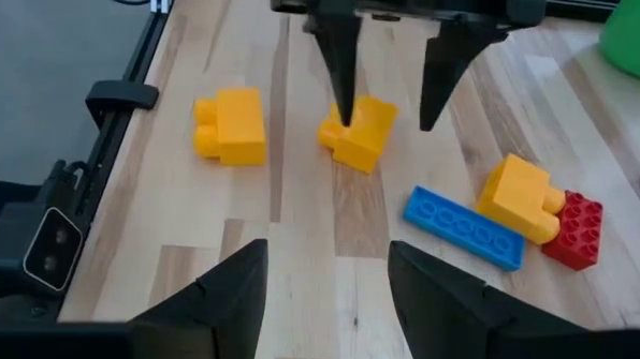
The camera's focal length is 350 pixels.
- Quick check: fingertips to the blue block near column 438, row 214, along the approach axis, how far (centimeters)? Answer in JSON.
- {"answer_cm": 16.8}
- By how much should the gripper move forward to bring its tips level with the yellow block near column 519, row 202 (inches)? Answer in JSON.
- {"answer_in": 6.6}
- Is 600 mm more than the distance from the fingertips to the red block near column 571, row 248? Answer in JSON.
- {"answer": true}
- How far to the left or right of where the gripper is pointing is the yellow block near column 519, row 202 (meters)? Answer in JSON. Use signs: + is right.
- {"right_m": 0.171}
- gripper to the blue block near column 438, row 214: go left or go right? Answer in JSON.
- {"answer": "right"}
